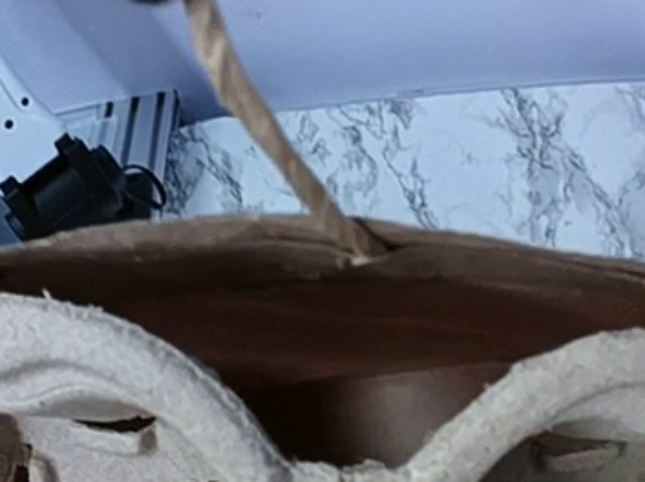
Looking through the camera, the spot at [2, 466] is about 4.7 inches away.
The spot at [205, 77] sits 25.6 inches from the camera.
The spot at [377, 13] sits 23.5 inches from the camera.
As far as I can tell, the spot at [525, 178] is 21.2 inches from the camera.
The spot at [490, 201] is at a depth of 20.7 inches.
Comparing the spot at [152, 462] and the spot at [24, 373], the smaller distance from the camera belongs to the spot at [24, 373].
